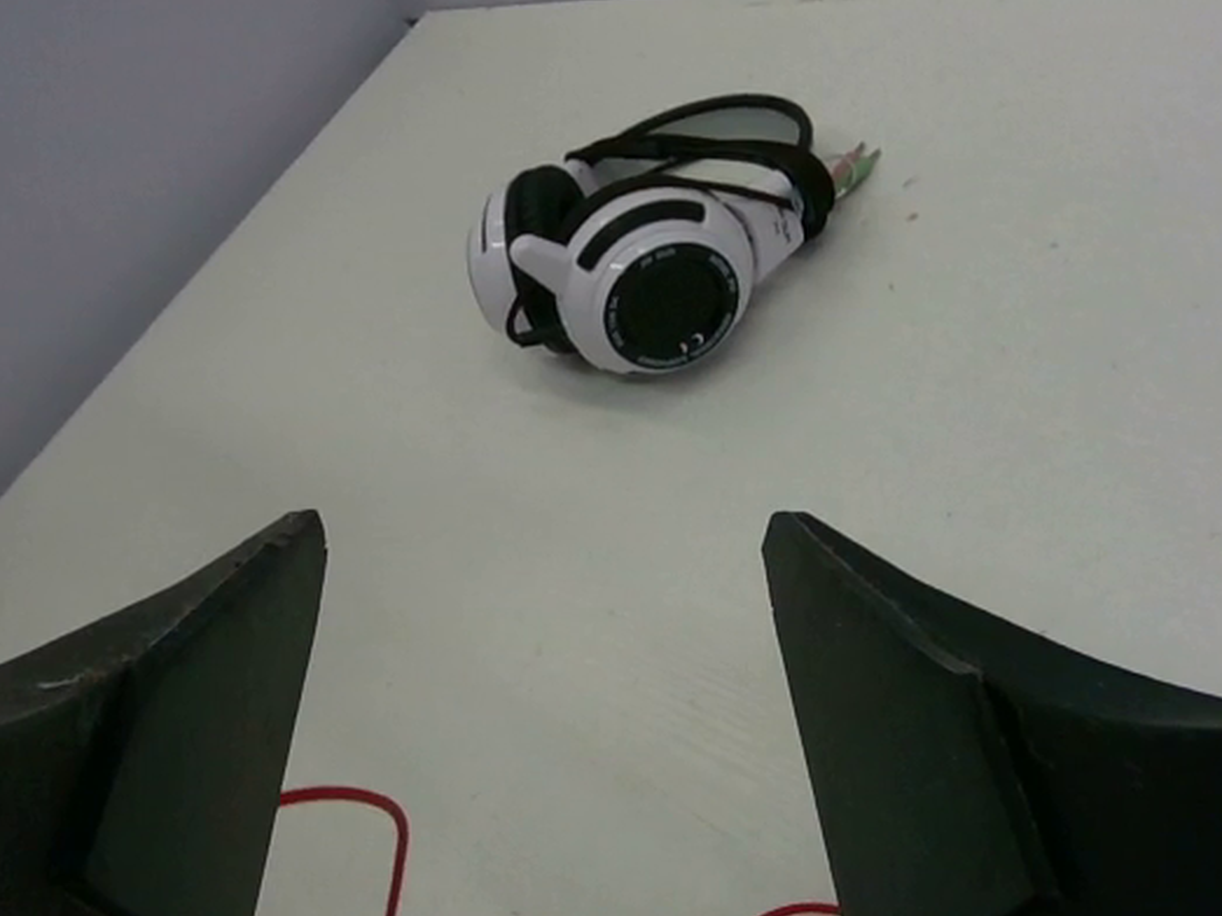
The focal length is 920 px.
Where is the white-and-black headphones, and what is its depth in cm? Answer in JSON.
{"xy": [632, 272], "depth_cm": 41.1}
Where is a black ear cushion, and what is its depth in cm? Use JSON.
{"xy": [545, 195], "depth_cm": 45.5}
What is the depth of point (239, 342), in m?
0.68
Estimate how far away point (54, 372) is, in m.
0.75
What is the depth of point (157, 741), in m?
0.09
